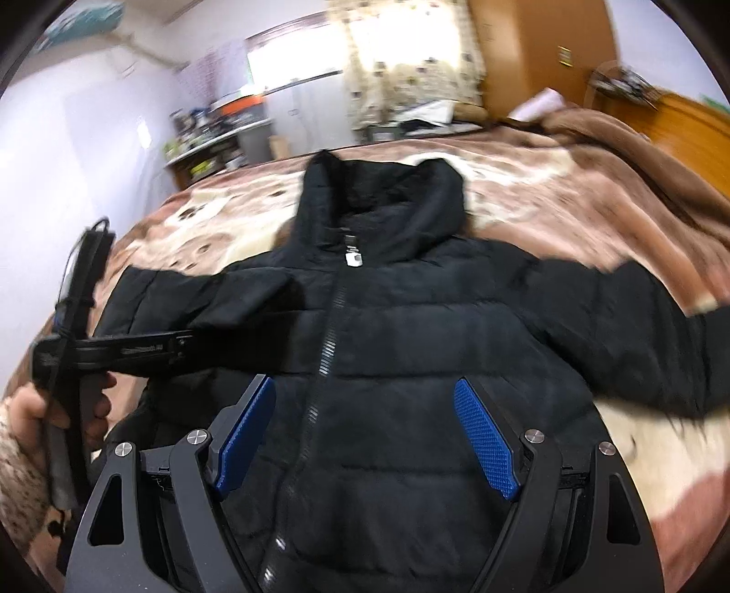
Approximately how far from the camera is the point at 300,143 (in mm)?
1788

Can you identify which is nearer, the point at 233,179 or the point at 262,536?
the point at 262,536

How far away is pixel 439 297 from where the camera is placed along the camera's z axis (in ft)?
0.91

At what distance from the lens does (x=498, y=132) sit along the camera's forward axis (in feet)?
2.77

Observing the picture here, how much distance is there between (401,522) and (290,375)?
0.525ft

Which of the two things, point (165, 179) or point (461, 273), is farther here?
point (165, 179)

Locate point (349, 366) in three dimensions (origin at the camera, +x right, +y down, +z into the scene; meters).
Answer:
(-0.011, 0.053, 0.242)

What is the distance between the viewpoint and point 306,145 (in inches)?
70.68

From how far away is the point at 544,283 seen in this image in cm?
24.7

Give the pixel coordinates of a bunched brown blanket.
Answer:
(639,151)

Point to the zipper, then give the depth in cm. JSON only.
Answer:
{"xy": [329, 346], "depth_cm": 26.2}

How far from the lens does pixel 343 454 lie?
0.18m

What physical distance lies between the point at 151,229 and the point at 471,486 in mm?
1069

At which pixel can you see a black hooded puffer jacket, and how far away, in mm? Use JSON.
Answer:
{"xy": [402, 346], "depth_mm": 245}

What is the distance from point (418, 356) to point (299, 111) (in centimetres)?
205.6

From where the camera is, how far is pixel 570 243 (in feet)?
1.05

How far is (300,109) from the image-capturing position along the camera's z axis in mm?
1609

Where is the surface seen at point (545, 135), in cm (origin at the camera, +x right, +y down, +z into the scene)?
(57.4, -53.6, 61.8)

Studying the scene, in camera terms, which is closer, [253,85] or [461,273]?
[461,273]

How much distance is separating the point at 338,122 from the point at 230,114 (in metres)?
0.79
